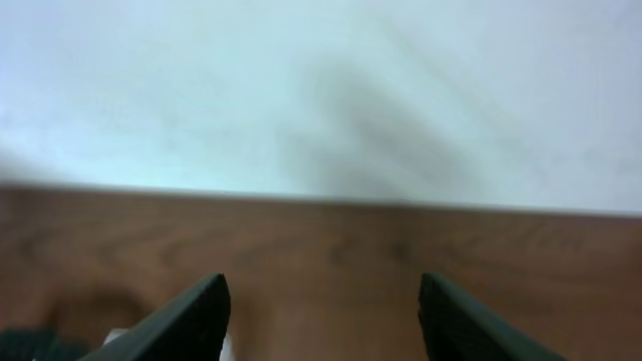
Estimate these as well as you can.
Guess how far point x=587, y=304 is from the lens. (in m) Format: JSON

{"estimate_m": 0.454}

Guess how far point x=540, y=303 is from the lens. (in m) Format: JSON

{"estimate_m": 0.452}

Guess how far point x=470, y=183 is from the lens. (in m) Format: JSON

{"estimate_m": 0.465}

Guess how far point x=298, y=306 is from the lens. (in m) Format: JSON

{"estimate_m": 0.438}

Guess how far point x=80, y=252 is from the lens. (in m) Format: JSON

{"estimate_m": 0.468}

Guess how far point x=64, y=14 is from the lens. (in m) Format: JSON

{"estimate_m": 0.276}

